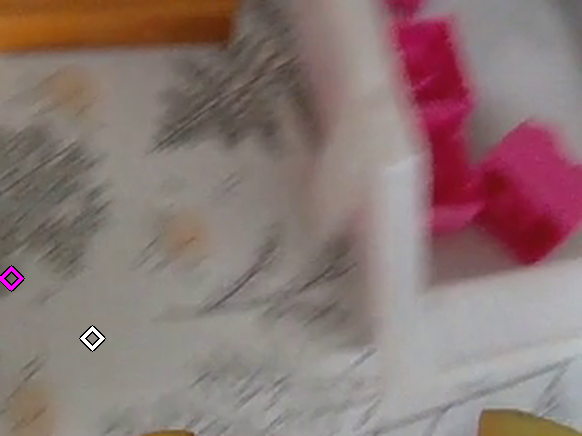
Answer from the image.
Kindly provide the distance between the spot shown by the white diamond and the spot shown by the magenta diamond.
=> 2.8 cm.
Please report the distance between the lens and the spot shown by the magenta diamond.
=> 22.9 cm.
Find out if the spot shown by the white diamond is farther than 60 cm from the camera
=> No.
